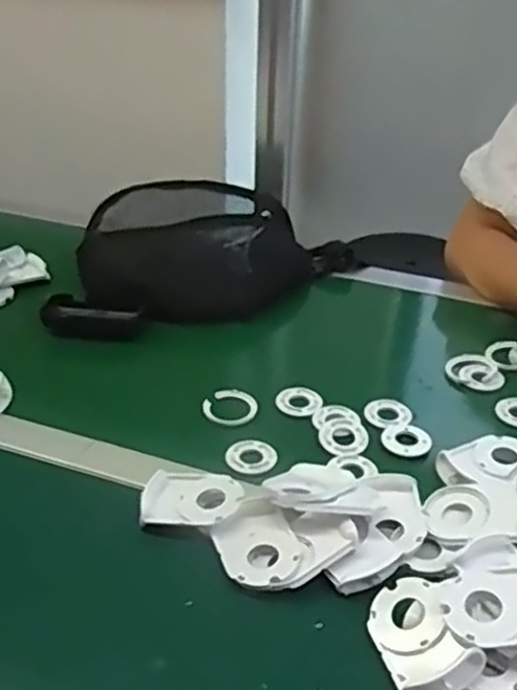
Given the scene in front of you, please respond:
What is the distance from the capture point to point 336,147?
1.875 meters

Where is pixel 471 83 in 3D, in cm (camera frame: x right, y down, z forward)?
(46.7, -55.9, 173.2)

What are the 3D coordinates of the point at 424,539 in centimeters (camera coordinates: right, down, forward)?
(13.0, 15.4, 56.5)

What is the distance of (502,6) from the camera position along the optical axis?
163.0 cm

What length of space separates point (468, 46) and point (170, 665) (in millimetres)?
1554

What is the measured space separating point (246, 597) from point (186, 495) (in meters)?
0.111

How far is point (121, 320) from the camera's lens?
850 mm

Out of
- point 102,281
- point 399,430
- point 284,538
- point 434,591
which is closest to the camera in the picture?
point 434,591

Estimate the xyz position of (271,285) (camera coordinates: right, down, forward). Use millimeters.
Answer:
(16, -68, 942)

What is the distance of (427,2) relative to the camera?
162.1 centimetres

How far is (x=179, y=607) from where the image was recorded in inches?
20.08

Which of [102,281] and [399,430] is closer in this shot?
[399,430]

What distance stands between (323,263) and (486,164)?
0.229 m

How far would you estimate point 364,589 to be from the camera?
0.529m

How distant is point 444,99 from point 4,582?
154.9cm

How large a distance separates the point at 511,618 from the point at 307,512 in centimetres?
17.9

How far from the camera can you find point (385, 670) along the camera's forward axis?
0.468m

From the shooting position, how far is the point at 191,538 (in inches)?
22.15

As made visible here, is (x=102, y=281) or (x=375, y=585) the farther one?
(x=102, y=281)

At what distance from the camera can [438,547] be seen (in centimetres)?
56.6

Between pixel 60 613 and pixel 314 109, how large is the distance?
1579 millimetres

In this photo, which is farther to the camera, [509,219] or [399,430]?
[509,219]

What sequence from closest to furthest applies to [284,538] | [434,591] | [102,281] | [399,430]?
[434,591] < [284,538] < [399,430] < [102,281]
